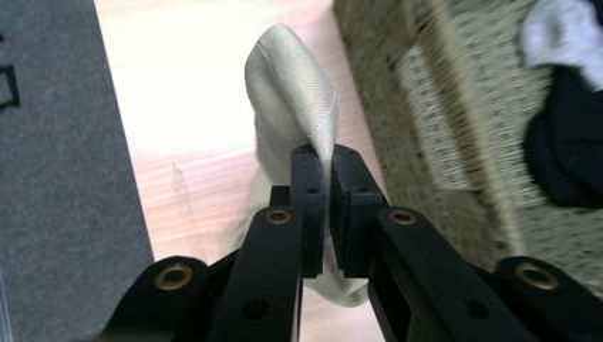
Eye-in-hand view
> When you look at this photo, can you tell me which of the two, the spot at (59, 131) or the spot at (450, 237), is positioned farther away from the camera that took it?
the spot at (59, 131)
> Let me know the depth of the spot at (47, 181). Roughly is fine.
84 centimeters
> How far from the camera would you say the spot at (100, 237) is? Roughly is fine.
83 centimeters
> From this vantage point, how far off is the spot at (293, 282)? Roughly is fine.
6 centimeters
